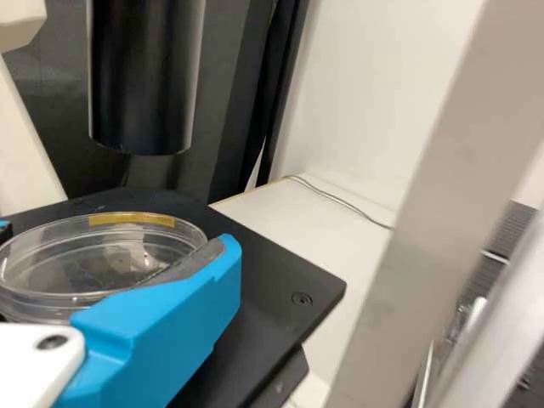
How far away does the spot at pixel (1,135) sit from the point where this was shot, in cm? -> It's 23.6cm away.
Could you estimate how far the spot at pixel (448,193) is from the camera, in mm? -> 108mm.
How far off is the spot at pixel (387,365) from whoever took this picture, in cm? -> Around 13.1cm.
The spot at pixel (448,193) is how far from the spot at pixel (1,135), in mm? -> Roughly 254mm in a straight line.
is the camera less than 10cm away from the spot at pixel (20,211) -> No.
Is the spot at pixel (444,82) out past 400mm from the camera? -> Yes.
